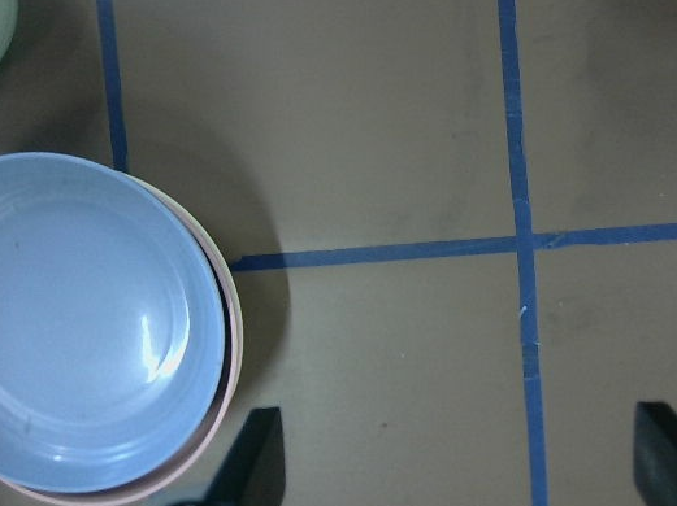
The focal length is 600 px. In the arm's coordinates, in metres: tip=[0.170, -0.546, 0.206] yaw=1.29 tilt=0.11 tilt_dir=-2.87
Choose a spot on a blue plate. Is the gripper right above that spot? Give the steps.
Blue plate: at (109, 340)
Going straight down, the gripper lands at: (454, 296)
Error right in the image ≈ -0.213 m
Error up in the image ≈ -0.023 m
Image right, in the arm's axes = (cos(yaw), sin(yaw)) = (cos(1.29), sin(1.29)) = (0.277, 0.961)
Image up, in the arm's axes = (-sin(yaw), cos(yaw)) = (-0.961, 0.277)
Move = error right × image right + error up × image up = -0.213 × (0.277, 0.961) + (-0.023) × (-0.961, 0.277) = (-0.037, -0.211) m
Target = tip + move = (0.170, -0.546) + (-0.037, -0.211) = (0.133, -0.757) m
Distance to move = √((-0.037)² + (-0.211)²) = 0.214 m
Lined up (within 0.02 m)? 0.214 ≥ 0.02, so no
